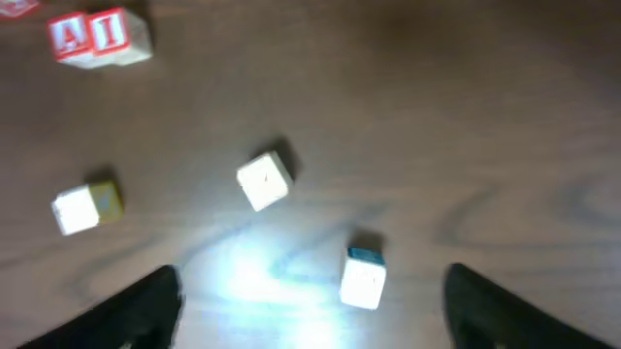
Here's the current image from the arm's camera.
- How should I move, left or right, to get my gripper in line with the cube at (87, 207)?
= left
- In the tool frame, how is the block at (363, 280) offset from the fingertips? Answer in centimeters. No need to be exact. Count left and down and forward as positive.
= (-4, 10, 11)
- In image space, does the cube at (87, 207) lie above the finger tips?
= yes
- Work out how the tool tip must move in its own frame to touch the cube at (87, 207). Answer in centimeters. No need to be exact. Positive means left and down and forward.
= (17, 6, 14)
